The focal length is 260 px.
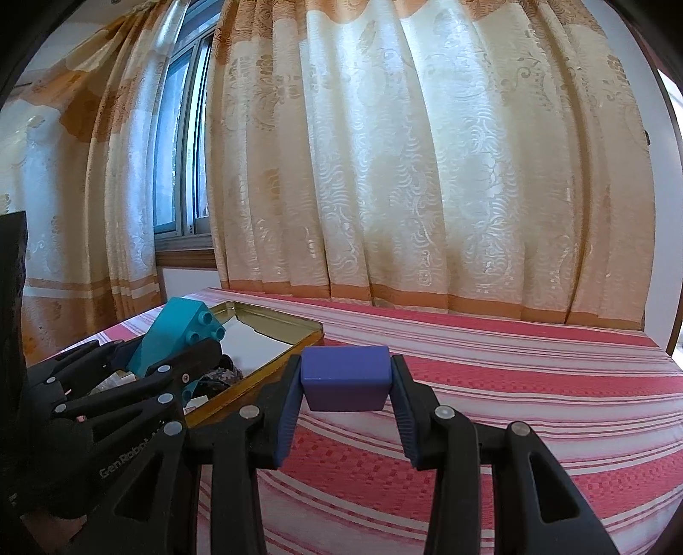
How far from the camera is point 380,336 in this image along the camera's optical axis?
0.40 m

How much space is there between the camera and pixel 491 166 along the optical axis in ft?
1.18

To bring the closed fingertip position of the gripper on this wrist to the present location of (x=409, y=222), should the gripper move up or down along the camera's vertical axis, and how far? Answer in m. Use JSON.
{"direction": "up", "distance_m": 0.165}

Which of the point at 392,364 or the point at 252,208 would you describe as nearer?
the point at 392,364

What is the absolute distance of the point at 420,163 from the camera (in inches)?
15.66

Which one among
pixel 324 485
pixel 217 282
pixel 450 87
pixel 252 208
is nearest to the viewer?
pixel 324 485

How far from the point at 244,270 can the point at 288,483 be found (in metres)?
0.56

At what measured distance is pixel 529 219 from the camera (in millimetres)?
377

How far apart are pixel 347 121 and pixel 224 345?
479 millimetres

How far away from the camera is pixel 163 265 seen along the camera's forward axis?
85.7 centimetres

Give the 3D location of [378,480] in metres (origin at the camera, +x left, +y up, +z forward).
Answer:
(-0.026, -0.142, 0.162)

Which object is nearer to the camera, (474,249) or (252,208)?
(474,249)

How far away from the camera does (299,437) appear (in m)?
0.21

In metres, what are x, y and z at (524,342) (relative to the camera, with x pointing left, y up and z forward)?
(-0.291, -0.079, 0.346)

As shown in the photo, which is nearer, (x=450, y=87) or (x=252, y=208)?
(x=450, y=87)

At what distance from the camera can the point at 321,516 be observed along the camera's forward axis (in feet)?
0.43

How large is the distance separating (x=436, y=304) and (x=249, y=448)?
470 mm

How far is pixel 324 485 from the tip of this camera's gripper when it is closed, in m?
0.11

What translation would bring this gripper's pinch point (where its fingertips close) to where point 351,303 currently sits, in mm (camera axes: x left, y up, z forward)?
(-12, 16, 421)

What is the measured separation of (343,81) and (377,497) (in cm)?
66.7

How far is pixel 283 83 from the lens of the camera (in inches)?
16.55

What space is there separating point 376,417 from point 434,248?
324mm

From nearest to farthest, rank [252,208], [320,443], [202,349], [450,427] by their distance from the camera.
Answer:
[450,427]
[202,349]
[320,443]
[252,208]

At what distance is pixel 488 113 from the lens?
32.1 centimetres

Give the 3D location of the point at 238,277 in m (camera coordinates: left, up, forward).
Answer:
(0.281, 0.044, 0.654)

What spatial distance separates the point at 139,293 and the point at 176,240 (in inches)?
10.16

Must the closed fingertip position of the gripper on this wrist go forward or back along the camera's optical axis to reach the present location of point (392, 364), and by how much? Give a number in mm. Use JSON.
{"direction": "back", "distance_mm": 20}
